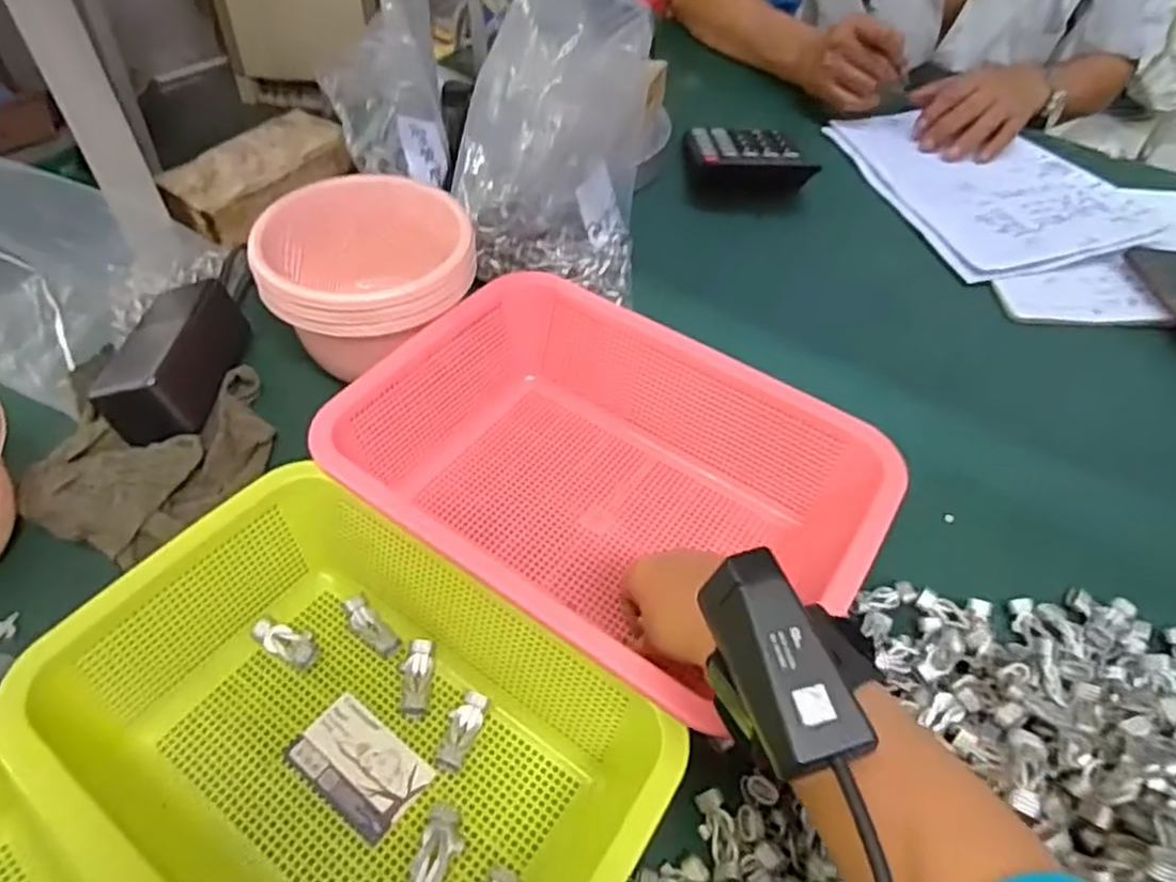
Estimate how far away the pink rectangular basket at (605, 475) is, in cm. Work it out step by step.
Edges: (428, 328), (842, 614)
Real span ≈ 31.6 cm
Apparent span = √((842 - 428)² + (614 - 328)²) = 503 px
Focal length ≈ 720 px
Depth = focal length × real span / apparent span = 720 × 31.6 / 503 = 45.2 cm
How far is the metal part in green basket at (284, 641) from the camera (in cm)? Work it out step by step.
Edges: (251, 630), (316, 657)
Real span ≈ 4.0 cm
Apparent span = √((316 - 251)² + (657 - 630)²) = 70 px
Depth = focal length × real span / apparent span = 720 × 4.0 / 70 = 41.1 cm
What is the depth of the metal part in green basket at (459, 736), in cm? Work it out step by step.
Edges: (476, 691), (448, 771)
Real span ≈ 4.5 cm
Apparent span = √((476 - 448)² + (771 - 691)²) = 85 px
Depth = focal length × real span / apparent span = 720 × 4.5 / 85 = 38.1 cm
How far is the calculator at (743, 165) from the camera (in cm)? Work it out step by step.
Edges: (683, 158), (817, 165)
Real span ≈ 14.2 cm
Apparent span = √((817 - 683)² + (165 - 158)²) = 134 px
Depth = focal length × real span / apparent span = 720 × 14.2 / 134 = 76.3 cm
